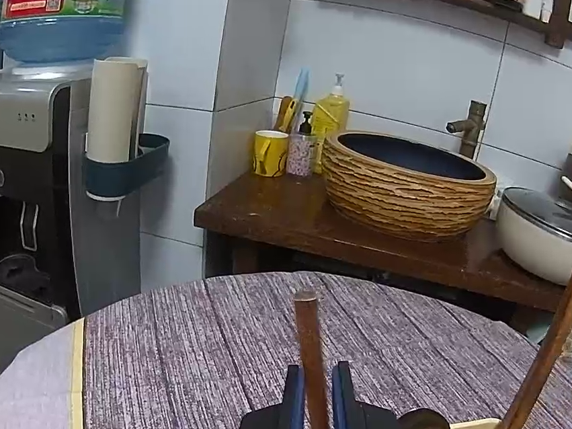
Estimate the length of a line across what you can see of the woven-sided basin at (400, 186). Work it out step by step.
Real size ≈ 33.9 cm
Opposite edges: (322, 167), (487, 209)
Size in the image = √((487 - 322)² + (209 - 167)²) = 170 px
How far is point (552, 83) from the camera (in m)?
0.92
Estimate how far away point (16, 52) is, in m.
0.52
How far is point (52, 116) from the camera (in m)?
0.50
